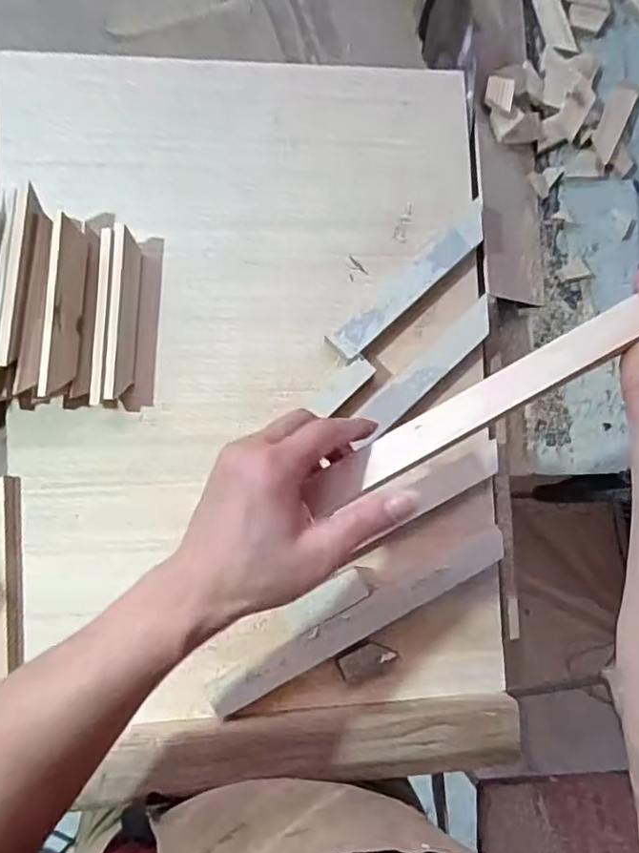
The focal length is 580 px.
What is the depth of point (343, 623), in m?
0.501
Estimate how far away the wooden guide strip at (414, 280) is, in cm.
53.2
